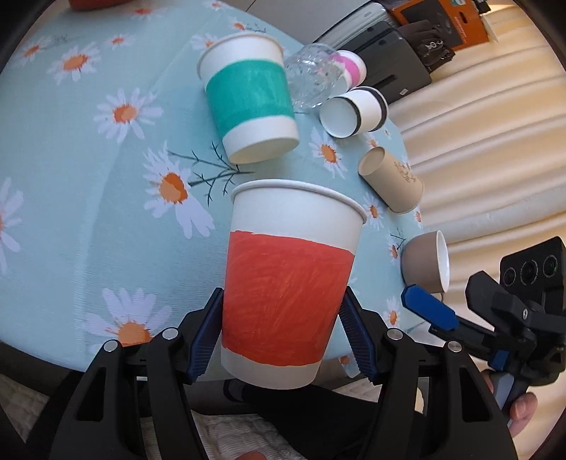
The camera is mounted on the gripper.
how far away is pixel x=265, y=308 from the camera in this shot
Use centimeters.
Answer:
About 8.5 cm
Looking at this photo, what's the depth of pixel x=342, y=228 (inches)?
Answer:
About 3.6 in
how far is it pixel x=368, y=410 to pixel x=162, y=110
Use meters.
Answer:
About 0.470 m
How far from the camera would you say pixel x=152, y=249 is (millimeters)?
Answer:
About 116 mm
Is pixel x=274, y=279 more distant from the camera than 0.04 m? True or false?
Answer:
True
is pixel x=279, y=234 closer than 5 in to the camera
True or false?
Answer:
True
